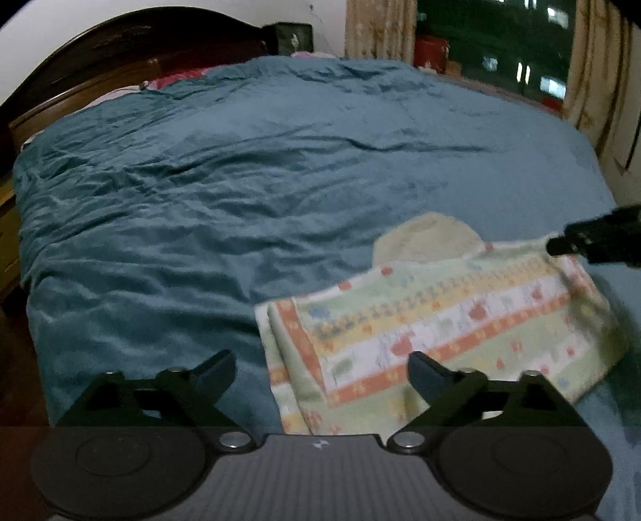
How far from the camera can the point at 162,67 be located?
119.9 centimetres

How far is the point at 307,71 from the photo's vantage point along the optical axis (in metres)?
1.227

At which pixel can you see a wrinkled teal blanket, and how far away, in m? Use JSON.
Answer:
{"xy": [240, 180], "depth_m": 0.415}

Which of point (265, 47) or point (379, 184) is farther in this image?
point (265, 47)

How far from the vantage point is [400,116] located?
67.1cm

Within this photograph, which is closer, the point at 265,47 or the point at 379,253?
the point at 379,253

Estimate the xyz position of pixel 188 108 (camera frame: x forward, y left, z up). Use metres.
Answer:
(0.867, 0.483, 0.628)

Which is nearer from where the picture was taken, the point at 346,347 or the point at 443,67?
the point at 346,347

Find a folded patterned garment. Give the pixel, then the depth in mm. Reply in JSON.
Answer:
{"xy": [440, 320], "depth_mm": 199}

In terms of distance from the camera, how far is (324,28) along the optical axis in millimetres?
1864

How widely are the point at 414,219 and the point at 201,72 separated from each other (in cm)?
164.4

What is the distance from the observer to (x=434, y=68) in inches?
72.16

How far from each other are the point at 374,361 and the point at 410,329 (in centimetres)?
3.5

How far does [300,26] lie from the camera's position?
1.741 metres

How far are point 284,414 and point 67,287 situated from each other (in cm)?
30.4

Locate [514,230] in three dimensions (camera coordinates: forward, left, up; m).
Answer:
(0.292, -0.223, 0.061)

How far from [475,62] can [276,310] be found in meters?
2.997

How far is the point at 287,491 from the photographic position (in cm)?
4.5

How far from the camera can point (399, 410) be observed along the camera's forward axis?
0.162 m
